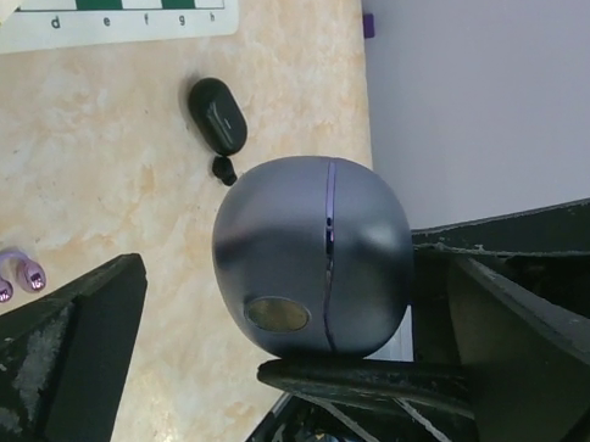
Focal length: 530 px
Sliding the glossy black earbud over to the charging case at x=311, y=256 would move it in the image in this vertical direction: down.
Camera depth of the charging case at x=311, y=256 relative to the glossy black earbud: closer.
